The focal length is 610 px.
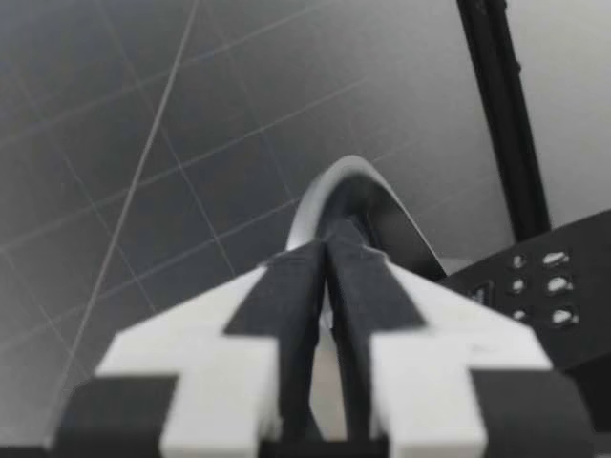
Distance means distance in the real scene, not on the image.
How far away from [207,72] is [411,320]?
275mm

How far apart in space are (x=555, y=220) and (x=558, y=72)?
0.100 metres

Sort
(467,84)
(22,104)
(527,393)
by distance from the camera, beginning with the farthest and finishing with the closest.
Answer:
(467,84), (22,104), (527,393)

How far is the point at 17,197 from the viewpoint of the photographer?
1.010ft

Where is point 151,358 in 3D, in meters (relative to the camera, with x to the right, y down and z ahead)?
(-0.018, 0.014, 0.062)

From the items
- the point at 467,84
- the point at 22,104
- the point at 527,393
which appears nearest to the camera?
the point at 527,393

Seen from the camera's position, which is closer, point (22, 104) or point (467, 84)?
point (22, 104)

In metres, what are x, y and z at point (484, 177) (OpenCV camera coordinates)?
(0.105, -0.031, 0.400)

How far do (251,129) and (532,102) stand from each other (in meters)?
0.178

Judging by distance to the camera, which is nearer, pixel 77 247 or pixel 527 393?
pixel 527 393

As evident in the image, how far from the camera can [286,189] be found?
35.9 centimetres

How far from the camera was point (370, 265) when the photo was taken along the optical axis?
100mm

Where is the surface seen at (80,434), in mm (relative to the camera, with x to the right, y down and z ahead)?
(-21, 18, 52)

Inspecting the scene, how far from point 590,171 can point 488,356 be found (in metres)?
0.394

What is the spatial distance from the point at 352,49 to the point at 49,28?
0.514ft

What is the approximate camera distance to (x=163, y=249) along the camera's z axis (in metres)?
0.344

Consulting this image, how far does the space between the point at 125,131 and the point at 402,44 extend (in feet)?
0.533

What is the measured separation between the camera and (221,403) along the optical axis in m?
0.055

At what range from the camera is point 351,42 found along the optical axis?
0.343m

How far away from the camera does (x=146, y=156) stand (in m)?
0.324

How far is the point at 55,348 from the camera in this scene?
1.112 feet

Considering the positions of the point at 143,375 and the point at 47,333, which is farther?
the point at 47,333

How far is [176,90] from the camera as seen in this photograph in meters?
0.318
